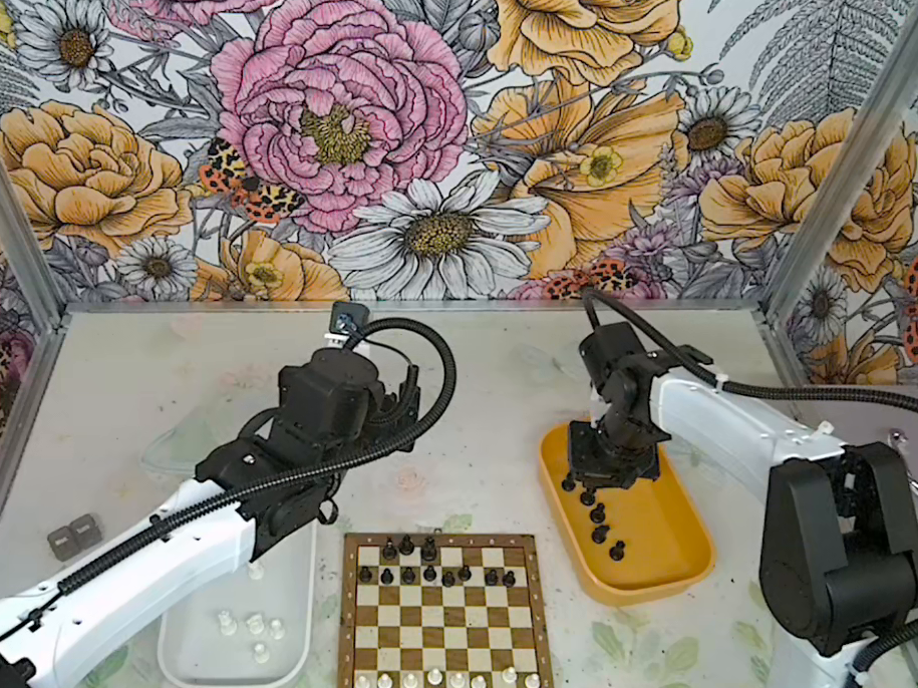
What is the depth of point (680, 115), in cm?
103.8
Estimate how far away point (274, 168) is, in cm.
109.3
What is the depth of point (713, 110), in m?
1.031
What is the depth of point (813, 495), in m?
0.524
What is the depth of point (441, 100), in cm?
102.0
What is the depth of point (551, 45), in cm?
96.3
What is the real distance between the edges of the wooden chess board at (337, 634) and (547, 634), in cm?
24.1
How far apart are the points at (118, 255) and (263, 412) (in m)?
0.704
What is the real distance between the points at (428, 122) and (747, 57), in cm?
41.5
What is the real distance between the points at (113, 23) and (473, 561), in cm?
79.8
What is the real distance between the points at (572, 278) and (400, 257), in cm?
28.6
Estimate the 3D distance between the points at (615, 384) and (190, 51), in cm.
66.7
